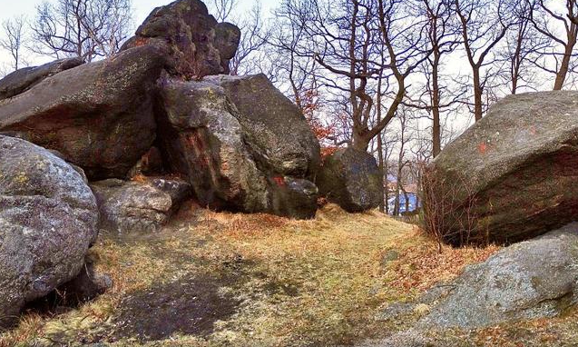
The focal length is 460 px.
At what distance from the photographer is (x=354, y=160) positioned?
1408 cm

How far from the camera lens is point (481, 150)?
7.62 m

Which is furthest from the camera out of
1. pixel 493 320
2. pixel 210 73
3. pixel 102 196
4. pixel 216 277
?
pixel 210 73

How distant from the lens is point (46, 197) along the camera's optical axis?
287 inches

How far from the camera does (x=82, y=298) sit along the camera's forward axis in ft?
22.9

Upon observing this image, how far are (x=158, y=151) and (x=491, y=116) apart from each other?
28.5 ft

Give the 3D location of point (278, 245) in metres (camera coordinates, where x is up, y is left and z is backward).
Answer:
(-1.55, 0.24, -9.87)

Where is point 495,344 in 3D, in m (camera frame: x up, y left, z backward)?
(-1.83, -2.21, -4.96)

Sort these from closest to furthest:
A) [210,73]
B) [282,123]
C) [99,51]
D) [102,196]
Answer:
[102,196]
[282,123]
[210,73]
[99,51]

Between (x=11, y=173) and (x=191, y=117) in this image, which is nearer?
(x=11, y=173)

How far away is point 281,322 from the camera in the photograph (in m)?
6.19

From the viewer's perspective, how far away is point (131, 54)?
11.2 m

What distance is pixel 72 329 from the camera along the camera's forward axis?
20.2 ft

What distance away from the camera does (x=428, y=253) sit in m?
7.67

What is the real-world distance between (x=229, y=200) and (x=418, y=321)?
6.68 metres

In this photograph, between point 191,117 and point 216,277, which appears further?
point 191,117

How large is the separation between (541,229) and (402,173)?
88.6 ft

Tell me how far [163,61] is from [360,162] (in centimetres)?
656

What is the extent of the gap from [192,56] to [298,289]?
1167 centimetres

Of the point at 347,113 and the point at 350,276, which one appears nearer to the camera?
the point at 350,276

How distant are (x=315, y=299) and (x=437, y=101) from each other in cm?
1397

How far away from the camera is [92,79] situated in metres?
10.7

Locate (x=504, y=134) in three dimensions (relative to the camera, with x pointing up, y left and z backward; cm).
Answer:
(64, -357, -758)
